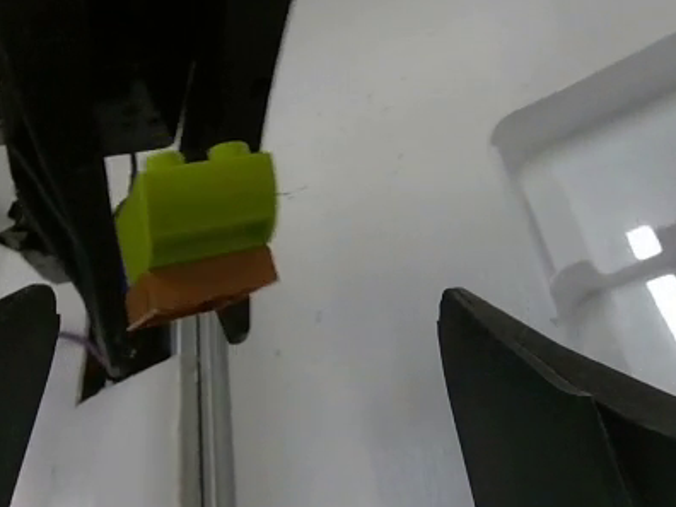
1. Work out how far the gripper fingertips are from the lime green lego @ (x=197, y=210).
about 2.2 centimetres
